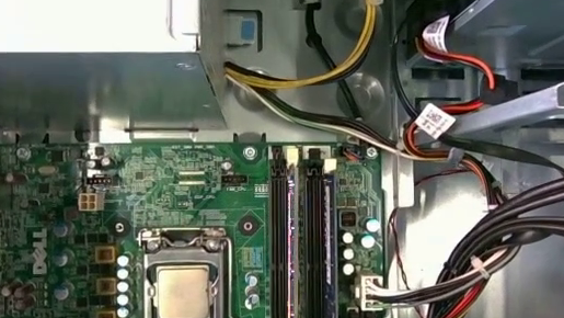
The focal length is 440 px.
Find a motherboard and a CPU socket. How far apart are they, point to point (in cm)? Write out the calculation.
Motherboard: at (146, 267), depth ≈ 24.9 cm
CPU socket: at (187, 262), depth ≈ 25.1 cm
Difference in the image plane ≈ 2.4 cm
Depth difference = 25.1 − 24.9 = 0.2 cm
Distance = √(difference in the image plane² + depth difference²) = √(2.4² + 0.2²) = 2.4 cm
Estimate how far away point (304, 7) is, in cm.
27.4
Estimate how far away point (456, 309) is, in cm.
20.9
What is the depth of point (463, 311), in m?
0.207
